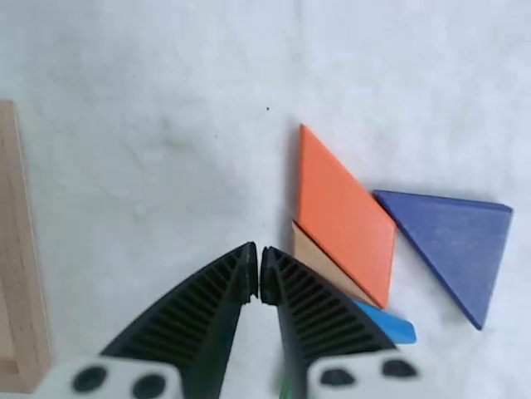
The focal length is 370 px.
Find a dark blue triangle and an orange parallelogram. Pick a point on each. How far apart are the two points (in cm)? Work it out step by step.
Dark blue triangle: at (452, 241), depth ≈ 13.2 cm
Orange parallelogram: at (345, 213), depth ≈ 13.0 cm
Gap across the image ≈ 3.9 cm
Depth gap = 13.2 - 13.0 = 0.2 cm
Total distance = √(gap across the image² + depth gap²) = √(3.9² + 0.2²) = 3.9 cm
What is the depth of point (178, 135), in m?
0.132
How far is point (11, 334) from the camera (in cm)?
15.7
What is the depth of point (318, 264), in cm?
13.7
